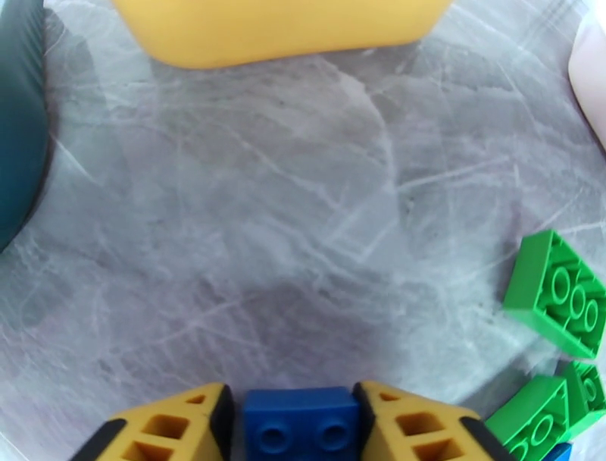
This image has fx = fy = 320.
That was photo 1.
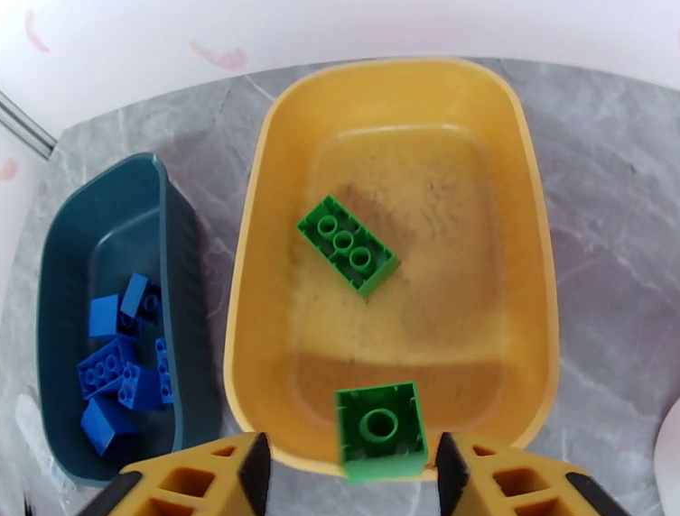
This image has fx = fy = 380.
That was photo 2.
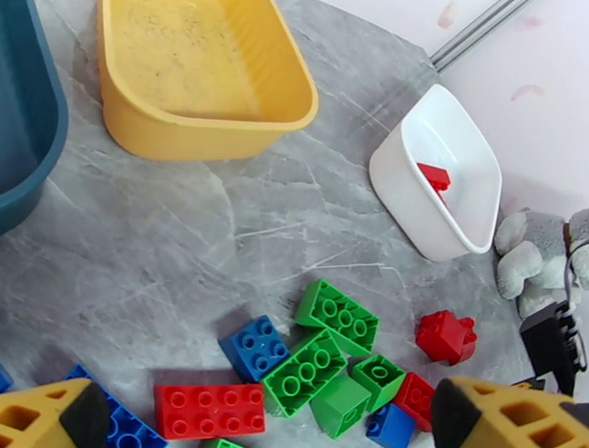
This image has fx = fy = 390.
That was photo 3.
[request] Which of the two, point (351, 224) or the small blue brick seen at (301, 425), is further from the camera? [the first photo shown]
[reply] Point (351, 224).
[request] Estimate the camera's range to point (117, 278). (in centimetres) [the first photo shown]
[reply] 10 centimetres.
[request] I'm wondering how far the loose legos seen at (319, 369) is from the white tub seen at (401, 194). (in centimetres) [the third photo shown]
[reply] 19 centimetres.
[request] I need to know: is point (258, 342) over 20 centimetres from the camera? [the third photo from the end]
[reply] No.
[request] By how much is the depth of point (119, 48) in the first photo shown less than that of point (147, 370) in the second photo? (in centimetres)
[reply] 12 centimetres.
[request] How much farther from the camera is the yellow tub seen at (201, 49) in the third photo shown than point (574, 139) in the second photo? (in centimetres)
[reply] 8 centimetres.
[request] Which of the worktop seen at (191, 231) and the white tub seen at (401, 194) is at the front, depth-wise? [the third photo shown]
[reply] The worktop.
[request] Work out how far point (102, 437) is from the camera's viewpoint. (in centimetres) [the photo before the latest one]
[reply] 22 centimetres.
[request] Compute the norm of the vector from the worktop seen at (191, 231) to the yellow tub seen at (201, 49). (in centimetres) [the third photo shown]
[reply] 18 centimetres.
